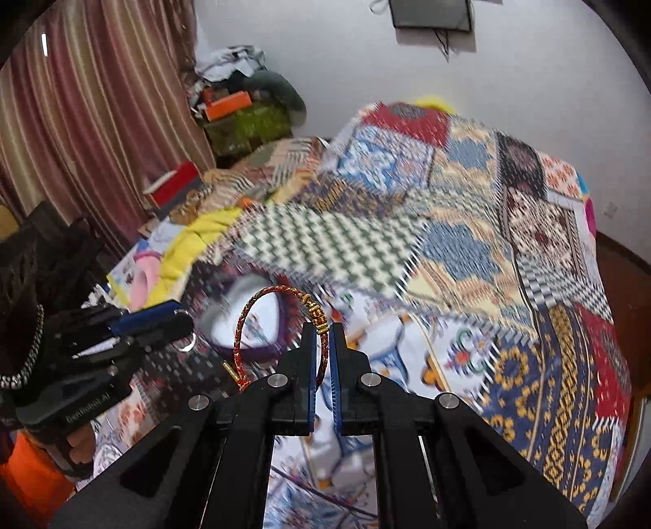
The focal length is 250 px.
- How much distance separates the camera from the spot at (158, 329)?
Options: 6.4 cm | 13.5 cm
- 13.5 cm
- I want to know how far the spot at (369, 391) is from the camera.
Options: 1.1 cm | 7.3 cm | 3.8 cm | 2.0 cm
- 7.3 cm
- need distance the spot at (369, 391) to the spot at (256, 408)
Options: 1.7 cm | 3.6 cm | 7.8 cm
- 3.6 cm
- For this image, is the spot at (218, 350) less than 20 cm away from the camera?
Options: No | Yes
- No
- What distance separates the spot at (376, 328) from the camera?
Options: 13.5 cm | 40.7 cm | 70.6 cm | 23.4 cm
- 23.4 cm
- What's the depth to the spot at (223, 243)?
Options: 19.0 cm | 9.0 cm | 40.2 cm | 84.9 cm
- 40.2 cm
